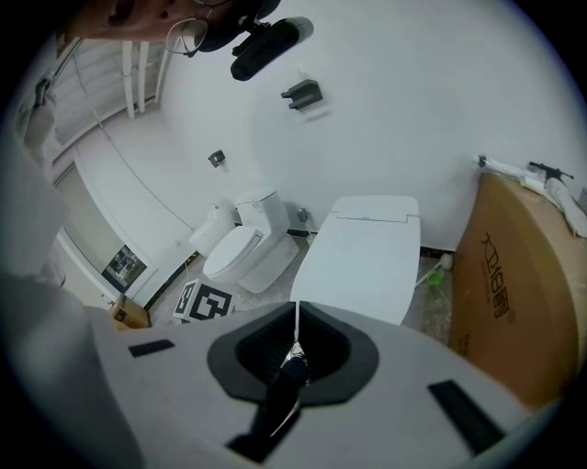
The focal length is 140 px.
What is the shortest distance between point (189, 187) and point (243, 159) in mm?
1484

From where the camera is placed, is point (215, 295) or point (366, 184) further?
point (366, 184)

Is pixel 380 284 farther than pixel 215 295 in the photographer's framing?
Yes

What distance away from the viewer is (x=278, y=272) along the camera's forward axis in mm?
1120

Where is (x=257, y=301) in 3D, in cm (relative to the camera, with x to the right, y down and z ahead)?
(-28.7, 52.9, 102.0)

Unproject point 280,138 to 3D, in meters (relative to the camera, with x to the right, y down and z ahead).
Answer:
(-0.087, -0.624, 0.797)

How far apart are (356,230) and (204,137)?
1.733 m

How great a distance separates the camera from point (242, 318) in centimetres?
7.6

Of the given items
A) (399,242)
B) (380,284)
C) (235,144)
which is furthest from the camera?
(235,144)

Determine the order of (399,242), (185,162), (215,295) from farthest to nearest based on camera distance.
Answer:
(185,162)
(399,242)
(215,295)

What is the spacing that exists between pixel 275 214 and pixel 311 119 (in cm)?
62.5

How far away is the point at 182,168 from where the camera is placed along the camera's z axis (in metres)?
1.777

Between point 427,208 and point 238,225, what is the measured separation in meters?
2.332

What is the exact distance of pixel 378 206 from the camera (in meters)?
0.558

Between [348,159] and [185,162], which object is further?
[185,162]

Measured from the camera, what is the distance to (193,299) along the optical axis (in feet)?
0.526

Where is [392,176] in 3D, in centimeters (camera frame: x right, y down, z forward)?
(49.8, -29.7, 58.2)

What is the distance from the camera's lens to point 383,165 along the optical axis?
57.7 centimetres

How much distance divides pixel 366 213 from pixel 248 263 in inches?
29.60

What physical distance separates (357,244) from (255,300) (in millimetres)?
923

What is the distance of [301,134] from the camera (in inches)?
27.96

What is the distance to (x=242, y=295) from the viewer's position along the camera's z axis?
1104mm

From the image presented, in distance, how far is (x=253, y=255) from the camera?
2.915 feet
